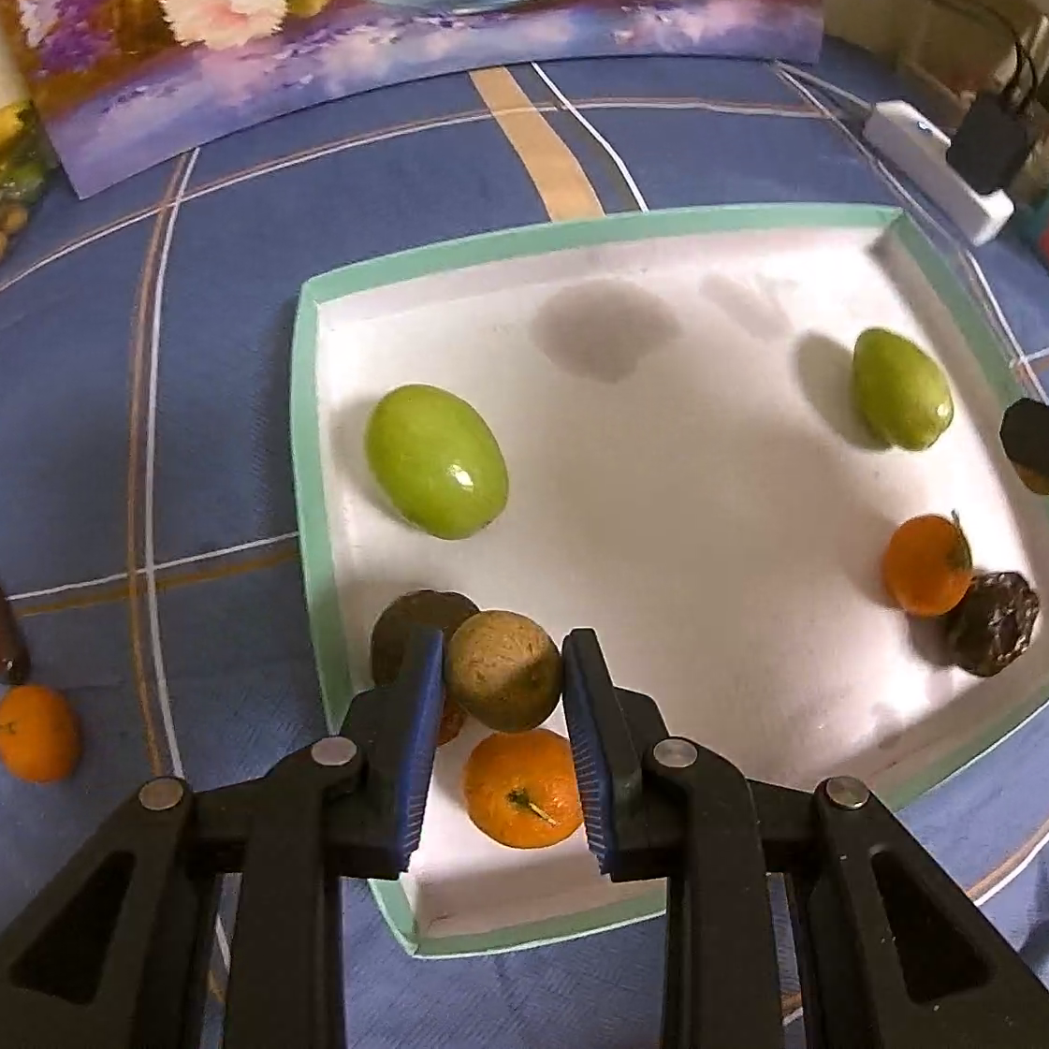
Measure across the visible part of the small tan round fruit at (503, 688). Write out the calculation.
Actual span ≈ 2.5 cm
Endpoints: (503, 611), (503, 731)
Apparent span = 731 - 611 = 120 px
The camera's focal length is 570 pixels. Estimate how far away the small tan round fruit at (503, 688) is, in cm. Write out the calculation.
Distance from the camera = focal length × actual span / apparent span = 570 × 2.5 / 120 = 11.9 cm
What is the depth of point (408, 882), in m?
0.142
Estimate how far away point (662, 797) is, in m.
0.070
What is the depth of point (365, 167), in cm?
26.9
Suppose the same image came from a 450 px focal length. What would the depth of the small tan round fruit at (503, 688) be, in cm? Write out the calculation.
Distance from the camera = focal length × actual span / apparent span = 450 × 2.5 / 120 = 9.4 cm
